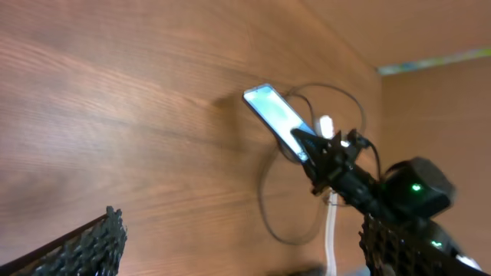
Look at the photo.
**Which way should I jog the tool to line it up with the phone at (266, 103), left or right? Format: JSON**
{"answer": "right"}

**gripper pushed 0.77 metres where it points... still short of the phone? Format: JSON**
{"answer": false}

